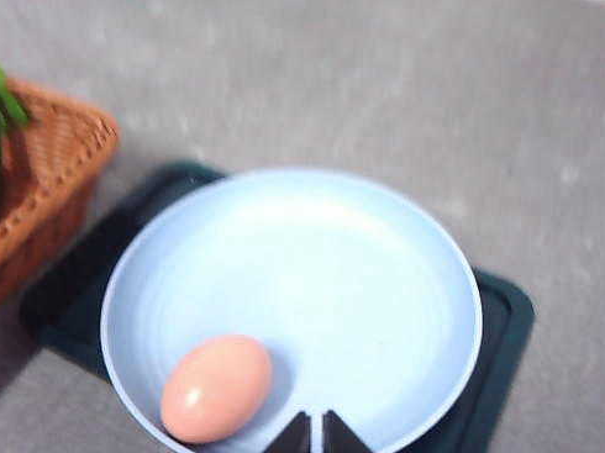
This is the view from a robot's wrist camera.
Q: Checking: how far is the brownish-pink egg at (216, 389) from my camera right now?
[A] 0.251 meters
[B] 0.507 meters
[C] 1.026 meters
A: [A] 0.251 meters
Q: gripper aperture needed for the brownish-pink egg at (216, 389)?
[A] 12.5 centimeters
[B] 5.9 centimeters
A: [B] 5.9 centimeters
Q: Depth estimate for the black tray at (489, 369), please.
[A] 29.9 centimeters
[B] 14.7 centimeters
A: [A] 29.9 centimeters
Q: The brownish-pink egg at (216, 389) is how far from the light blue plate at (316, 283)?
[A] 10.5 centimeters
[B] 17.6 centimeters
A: [A] 10.5 centimeters
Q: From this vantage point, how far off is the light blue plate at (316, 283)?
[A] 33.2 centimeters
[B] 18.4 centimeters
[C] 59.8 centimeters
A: [A] 33.2 centimeters
